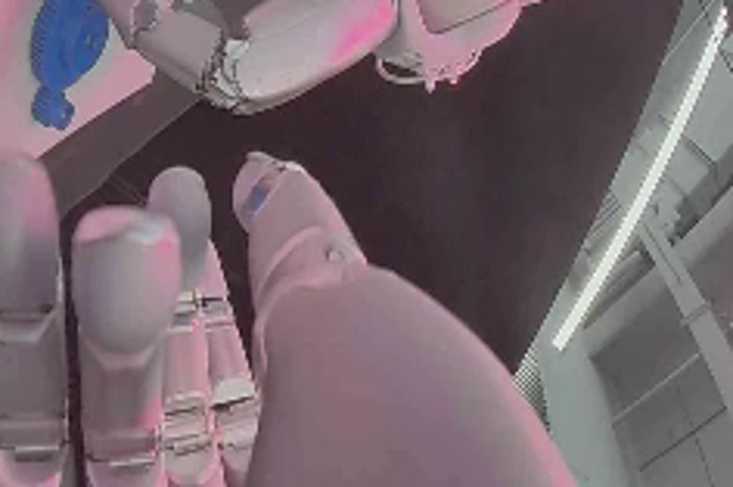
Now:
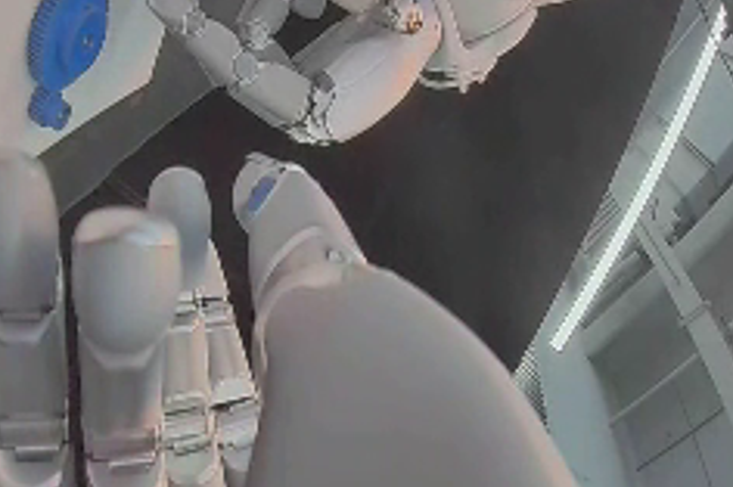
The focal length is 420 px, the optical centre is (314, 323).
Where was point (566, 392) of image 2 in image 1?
[568, 392]
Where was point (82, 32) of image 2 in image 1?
[85, 32]
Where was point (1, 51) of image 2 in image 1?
[4, 51]
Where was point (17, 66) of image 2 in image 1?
[20, 67]
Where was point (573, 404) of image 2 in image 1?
[574, 404]
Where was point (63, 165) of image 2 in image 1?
[65, 165]
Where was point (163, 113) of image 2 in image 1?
[165, 113]
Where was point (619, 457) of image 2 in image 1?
[620, 457]
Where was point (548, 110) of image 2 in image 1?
[549, 110]
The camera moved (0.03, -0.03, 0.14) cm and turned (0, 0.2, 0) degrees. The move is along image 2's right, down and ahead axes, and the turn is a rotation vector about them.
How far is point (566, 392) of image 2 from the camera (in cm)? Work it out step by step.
Match in image 1: (568, 392)
Lens distortion: too large to triangulate
Depth ≈ 199.8 cm
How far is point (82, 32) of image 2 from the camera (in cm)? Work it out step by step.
Match in image 1: (85, 32)
Lens distortion: too large to triangulate
Depth ≈ 19.8 cm
